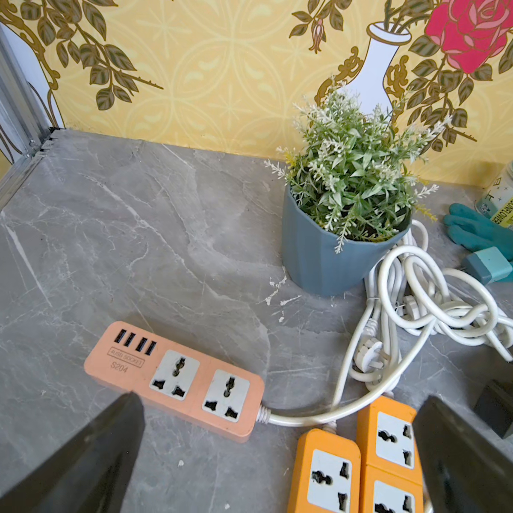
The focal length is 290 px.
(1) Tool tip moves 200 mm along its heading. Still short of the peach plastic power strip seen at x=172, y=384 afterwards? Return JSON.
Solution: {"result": false}
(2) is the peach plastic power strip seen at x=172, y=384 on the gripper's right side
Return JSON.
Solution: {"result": false}
